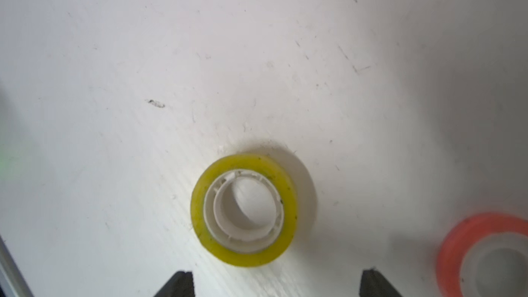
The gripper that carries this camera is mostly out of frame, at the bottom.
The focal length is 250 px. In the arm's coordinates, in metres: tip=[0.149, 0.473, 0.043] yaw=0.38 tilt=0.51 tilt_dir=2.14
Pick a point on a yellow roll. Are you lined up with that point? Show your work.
Yellow roll: pixel (257, 163)
Going straight down, the gripper lands at: (278, 265)
Error right in the picture ≈ -0.009 m
Error up in the picture ≈ 0.041 m
Picture right, in the arm's axes = (cos(yaw), sin(yaw)) = (cos(0.38), sin(0.38)) = (0.929, 0.371)
Picture up, in the arm's axes = (-sin(yaw), cos(yaw)) = (-0.371, 0.929)
Move = error right × picture right + error up × picture up = -0.009 × (0.929, 0.371) + 0.041 × (-0.371, 0.929) = (-0.024, 0.035) m
Goal = tip + move = (0.149, 0.473) + (-0.024, 0.035) = (0.125, 0.508) m
Length of the move = √((-0.024)² + 0.035²) = 0.042 m
Lined up (within 0.02 m)? 0.042 ≥ 0.02, so no
